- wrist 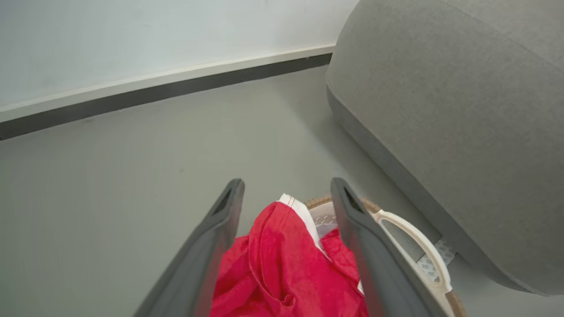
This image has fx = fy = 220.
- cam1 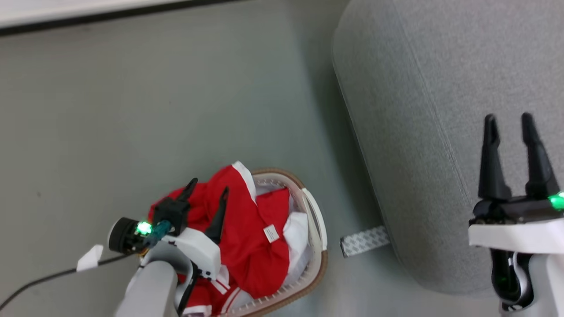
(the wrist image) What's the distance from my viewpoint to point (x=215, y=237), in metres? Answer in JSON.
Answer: {"estimate_m": 0.075}
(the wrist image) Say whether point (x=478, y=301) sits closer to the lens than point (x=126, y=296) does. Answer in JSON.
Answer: {"estimate": false}
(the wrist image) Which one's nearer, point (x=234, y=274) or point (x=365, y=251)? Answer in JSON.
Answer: {"estimate": "point (x=365, y=251)"}
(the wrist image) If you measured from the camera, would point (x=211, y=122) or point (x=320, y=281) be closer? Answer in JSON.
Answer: {"estimate": "point (x=320, y=281)"}
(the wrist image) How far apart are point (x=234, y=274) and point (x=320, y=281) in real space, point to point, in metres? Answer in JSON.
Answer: {"estimate_m": 0.098}
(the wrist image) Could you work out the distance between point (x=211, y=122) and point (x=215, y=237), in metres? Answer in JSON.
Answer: {"estimate_m": 0.488}
